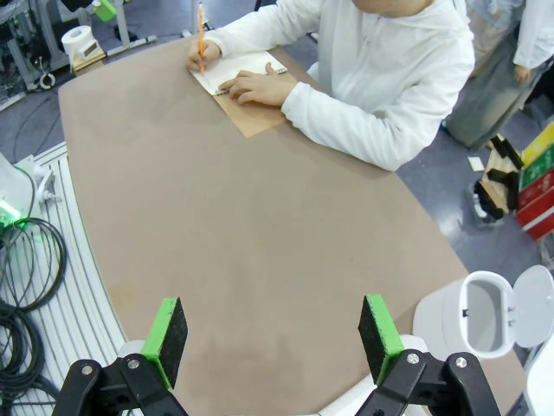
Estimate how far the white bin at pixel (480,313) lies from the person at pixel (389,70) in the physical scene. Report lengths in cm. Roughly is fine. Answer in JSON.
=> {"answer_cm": 52}
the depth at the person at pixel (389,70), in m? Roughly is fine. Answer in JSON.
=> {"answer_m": 0.61}
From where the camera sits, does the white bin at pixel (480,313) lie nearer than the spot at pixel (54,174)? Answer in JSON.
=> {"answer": true}
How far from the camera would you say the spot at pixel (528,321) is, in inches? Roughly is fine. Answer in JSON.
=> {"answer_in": 13}
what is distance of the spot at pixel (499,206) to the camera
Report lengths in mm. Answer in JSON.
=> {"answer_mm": 1645}
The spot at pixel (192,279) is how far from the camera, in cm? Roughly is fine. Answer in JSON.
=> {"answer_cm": 48}
